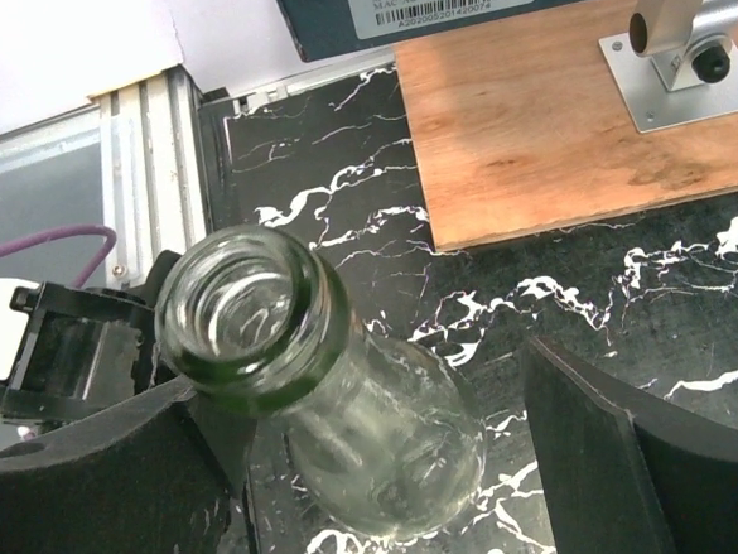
the spot at pixel (215, 215) rearward offset from the spot at pixel (88, 338) = 19.2 cm.
the spot at pixel (686, 473) vs the spot at pixel (665, 81) nearer camera = The spot at pixel (686, 473).
the spot at pixel (520, 227) z-depth = 39.6 cm.
distance camera to the spot at pixel (617, 57) = 43.5 cm.
distance from camera to the spot at pixel (123, 17) = 48.1 cm.
